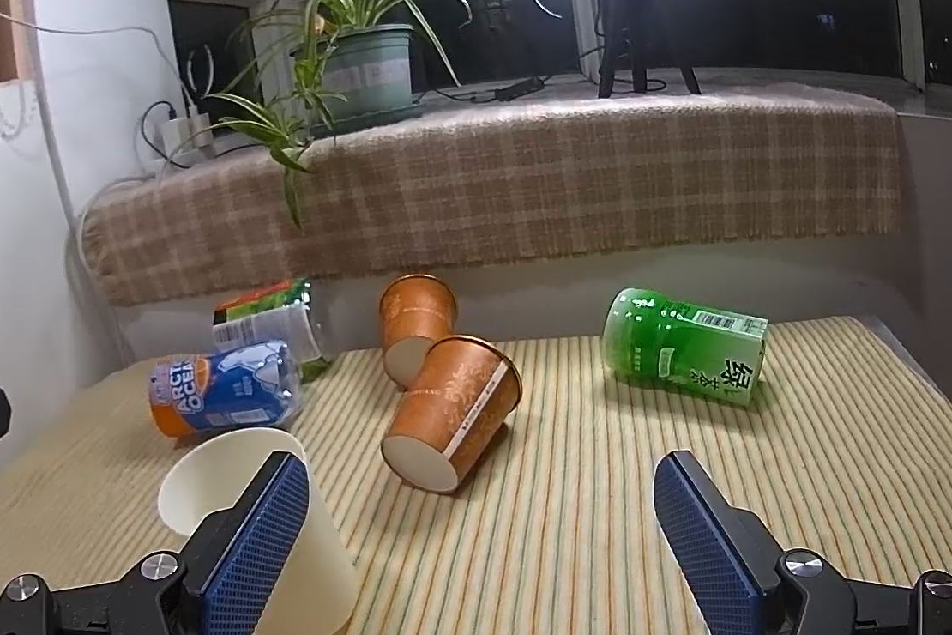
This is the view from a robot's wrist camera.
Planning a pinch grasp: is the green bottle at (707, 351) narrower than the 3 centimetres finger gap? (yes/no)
No
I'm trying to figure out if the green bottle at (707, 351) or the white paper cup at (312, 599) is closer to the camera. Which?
The white paper cup
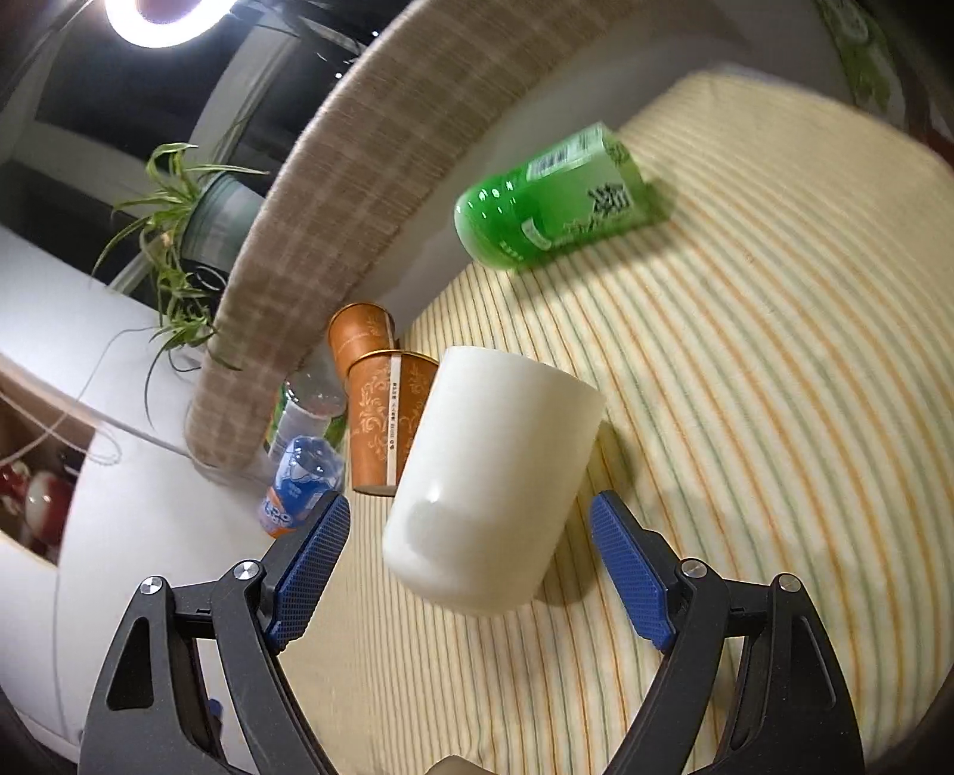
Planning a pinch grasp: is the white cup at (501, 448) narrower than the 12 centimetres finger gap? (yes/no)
Yes
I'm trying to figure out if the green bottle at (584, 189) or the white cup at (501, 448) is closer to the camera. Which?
The white cup
